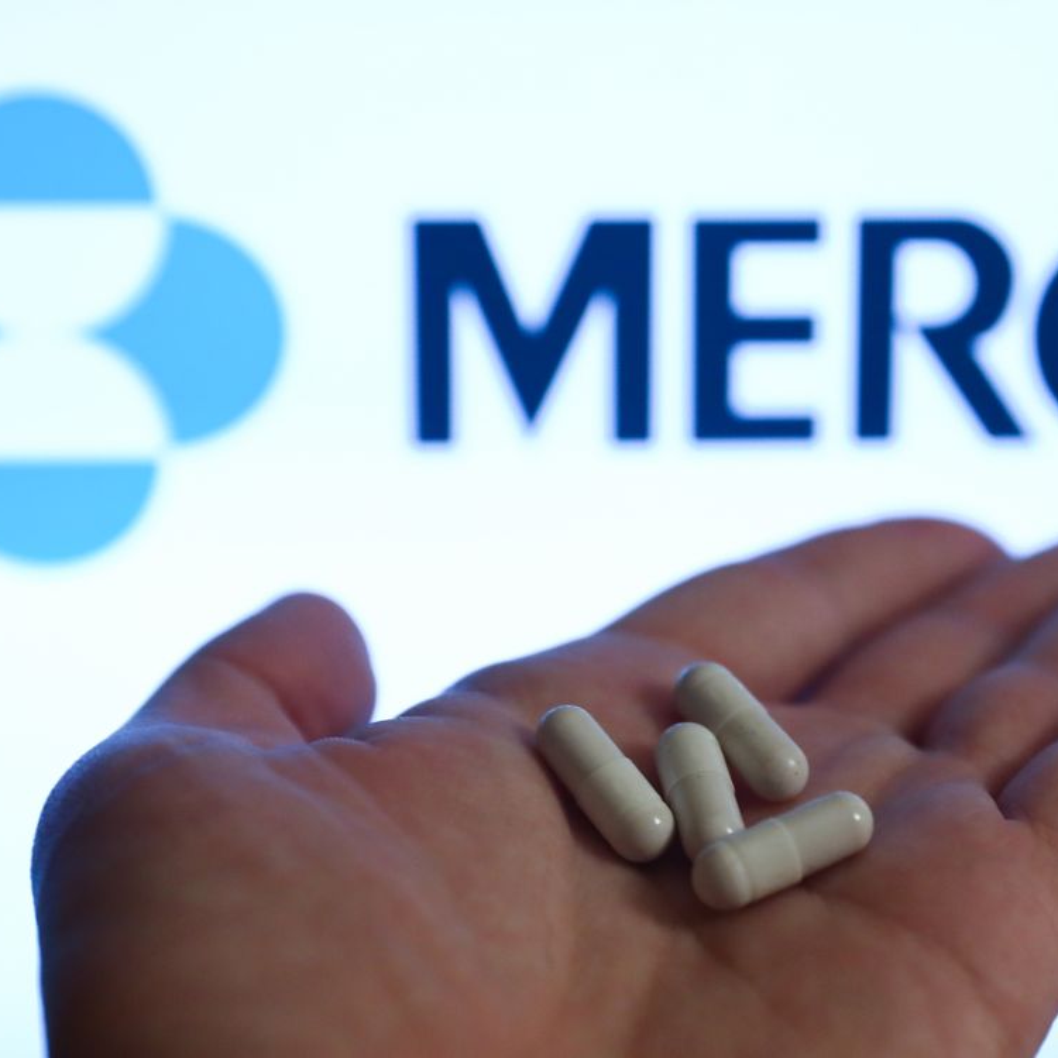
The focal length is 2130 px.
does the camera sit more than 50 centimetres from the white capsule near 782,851 Nope
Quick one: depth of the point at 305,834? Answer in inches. 8.2 inches
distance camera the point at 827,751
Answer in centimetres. 24.9 centimetres
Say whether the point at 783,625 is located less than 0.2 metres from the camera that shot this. Nope
